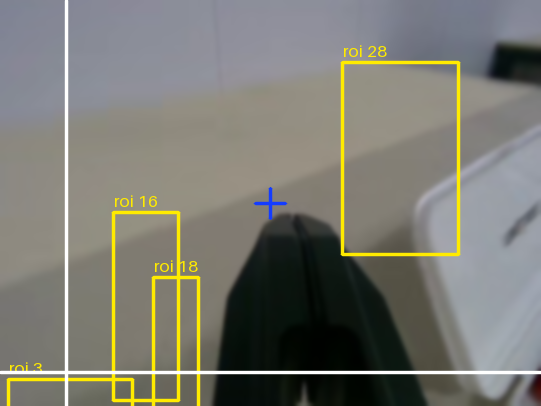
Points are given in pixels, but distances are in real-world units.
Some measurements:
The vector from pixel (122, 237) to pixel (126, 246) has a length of 0.9 cm.
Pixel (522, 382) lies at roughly 14.3 cm from the camera.
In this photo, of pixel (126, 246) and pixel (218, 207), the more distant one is pixel (218, 207).
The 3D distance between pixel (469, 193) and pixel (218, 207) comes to 18.6 cm.
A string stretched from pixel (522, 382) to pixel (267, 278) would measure 14.9 cm.
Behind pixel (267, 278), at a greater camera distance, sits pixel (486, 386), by 7.1 cm.
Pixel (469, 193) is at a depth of 13.9 cm.
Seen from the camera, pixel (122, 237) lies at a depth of 24.3 cm.
